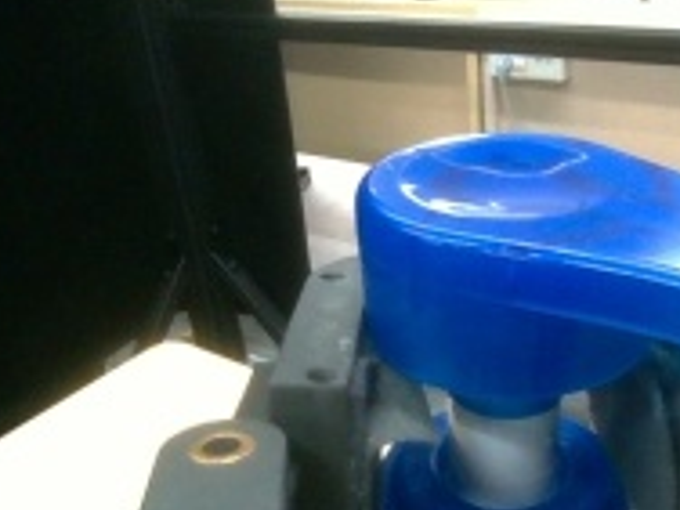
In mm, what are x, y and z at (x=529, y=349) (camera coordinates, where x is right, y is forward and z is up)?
(17, 71, -9)

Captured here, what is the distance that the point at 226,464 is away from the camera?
0.069 m

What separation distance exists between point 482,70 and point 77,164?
834mm

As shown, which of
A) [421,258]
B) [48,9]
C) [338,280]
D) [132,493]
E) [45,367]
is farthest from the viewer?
[45,367]

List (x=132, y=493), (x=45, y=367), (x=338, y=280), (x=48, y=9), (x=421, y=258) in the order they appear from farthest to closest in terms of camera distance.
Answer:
(x=45, y=367) → (x=48, y=9) → (x=132, y=493) → (x=338, y=280) → (x=421, y=258)

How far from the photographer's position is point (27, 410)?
152.9cm

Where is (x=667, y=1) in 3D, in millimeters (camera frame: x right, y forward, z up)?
(599, 1386, 463)

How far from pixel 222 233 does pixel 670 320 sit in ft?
5.257

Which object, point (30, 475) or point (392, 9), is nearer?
point (30, 475)

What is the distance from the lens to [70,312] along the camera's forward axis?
5.062 ft

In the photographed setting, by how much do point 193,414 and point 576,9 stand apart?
0.948 m

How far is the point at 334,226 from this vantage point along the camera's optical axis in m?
2.535

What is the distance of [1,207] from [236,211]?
0.417 metres

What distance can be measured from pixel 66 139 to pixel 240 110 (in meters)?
0.310

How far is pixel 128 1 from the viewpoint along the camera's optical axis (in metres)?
1.419

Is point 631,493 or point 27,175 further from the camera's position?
point 27,175

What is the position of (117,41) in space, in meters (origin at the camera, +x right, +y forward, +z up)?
(-0.399, 1.478, 0.387)

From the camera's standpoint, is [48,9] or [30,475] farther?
[48,9]

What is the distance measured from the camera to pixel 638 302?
0.206ft

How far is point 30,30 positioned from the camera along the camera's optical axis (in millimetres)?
1373

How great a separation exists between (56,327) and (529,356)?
5.114 feet

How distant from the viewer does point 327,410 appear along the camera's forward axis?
7.5 cm

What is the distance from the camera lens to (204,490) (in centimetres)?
6.6
